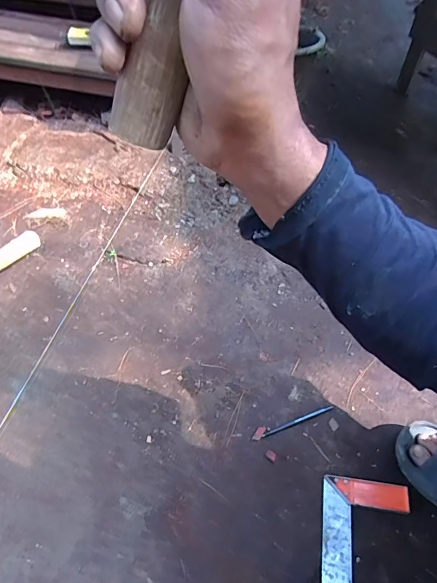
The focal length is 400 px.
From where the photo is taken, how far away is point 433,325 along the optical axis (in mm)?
267

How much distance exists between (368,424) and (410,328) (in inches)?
18.07

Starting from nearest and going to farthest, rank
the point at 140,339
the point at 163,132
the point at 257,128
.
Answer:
the point at 257,128, the point at 163,132, the point at 140,339

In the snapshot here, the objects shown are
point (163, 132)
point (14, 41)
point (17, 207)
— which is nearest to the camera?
point (163, 132)

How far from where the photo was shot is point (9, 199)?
1.03m

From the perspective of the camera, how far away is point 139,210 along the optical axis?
1.01 m

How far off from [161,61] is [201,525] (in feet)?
1.83

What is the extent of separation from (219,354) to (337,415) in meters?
0.24

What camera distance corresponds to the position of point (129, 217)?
3.281ft

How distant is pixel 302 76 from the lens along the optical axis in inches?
54.19

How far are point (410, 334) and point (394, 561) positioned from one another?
1.441 ft

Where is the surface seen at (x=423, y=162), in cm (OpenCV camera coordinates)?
(58.3, -35.6, 119.2)

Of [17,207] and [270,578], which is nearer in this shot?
[270,578]

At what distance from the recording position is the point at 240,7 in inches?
6.93

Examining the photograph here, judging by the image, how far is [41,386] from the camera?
694 mm

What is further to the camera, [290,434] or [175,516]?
[290,434]

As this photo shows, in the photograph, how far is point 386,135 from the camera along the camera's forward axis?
130.3 centimetres

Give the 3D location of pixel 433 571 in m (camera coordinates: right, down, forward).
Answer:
(0.299, 0.389, 0.502)

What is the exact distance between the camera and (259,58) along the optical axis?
188mm

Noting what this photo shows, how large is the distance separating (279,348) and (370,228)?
1.785ft

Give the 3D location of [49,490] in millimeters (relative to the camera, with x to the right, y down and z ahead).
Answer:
(-253, 299, 565)

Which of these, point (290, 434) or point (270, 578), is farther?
point (290, 434)

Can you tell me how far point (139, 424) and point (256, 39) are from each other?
23.10 inches
